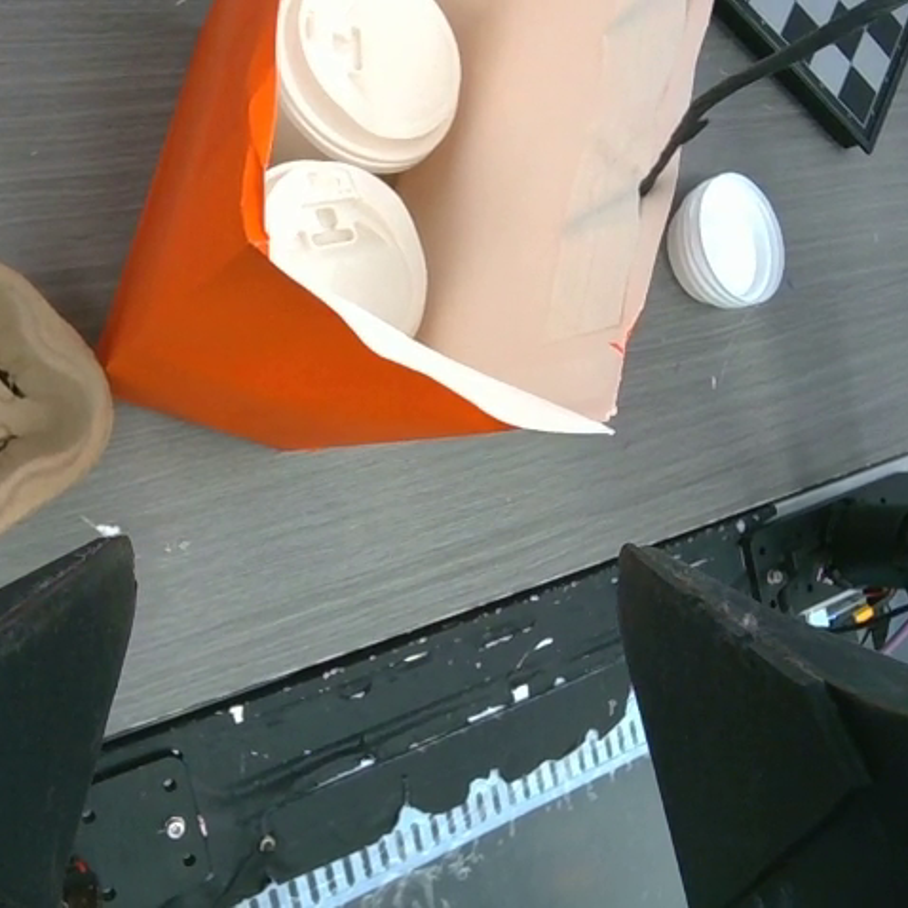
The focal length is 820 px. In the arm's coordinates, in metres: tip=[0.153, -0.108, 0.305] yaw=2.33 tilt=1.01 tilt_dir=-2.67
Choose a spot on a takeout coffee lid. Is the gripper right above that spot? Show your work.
Takeout coffee lid: pixel (367, 52)
Where the gripper would land: (135, 531)
Offset right in the picture ≈ 0.068 m
Offset up in the picture ≈ 0.200 m
Picture right, in the arm's axes = (cos(yaw), sin(yaw)) = (cos(2.33), sin(2.33)) = (-0.688, 0.725)
Picture up, in the arm's axes = (-sin(yaw), cos(yaw)) = (-0.725, -0.688)
Move = offset right × picture right + offset up × picture up = 0.068 × (-0.688, 0.725) + 0.200 × (-0.725, -0.688) = (-0.192, -0.088) m
Goal = tip + move = (0.153, -0.108) + (-0.192, -0.088) = (-0.039, -0.196) m
Distance to move = √((-0.192)² + (-0.088)²) = 0.211 m
Lined up (within 0.02 m)? 0.211 ≥ 0.02, so no
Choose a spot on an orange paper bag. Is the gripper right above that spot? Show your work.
Orange paper bag: pixel (228, 352)
Where the gripper would land: (135, 531)
Offset right in the picture ≈ 0.002 m
Offset up in the picture ≈ 0.059 m
Picture right, in the arm's axes = (cos(yaw), sin(yaw)) = (cos(2.33), sin(2.33)) = (-0.688, 0.725)
Picture up, in the arm's axes = (-sin(yaw), cos(yaw)) = (-0.725, -0.688)
Move = offset right × picture right + offset up × picture up = 0.002 × (-0.688, 0.725) + 0.059 × (-0.725, -0.688) = (-0.044, -0.039) m
Goal = tip + move = (0.153, -0.108) + (-0.044, -0.039) = (0.109, -0.147) m
Distance to move = √((-0.044)² + (-0.039)²) = 0.059 m
Lined up (within 0.02 m)? 0.059 ≥ 0.02, so no
